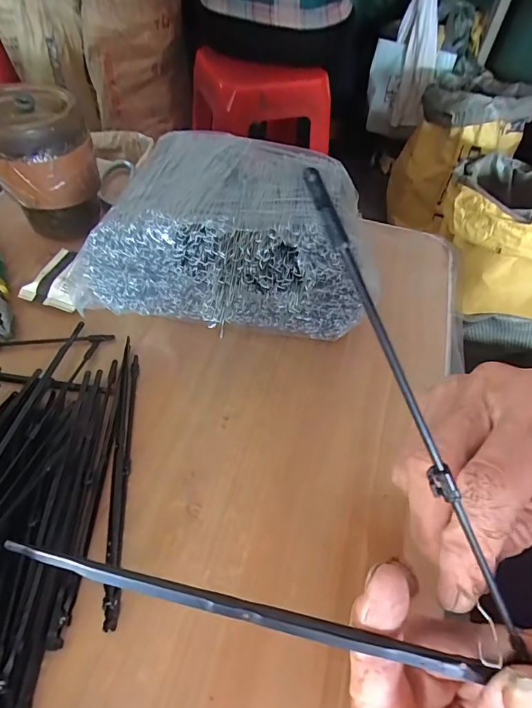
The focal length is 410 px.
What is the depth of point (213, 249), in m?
0.30
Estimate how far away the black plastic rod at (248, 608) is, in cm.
14.1
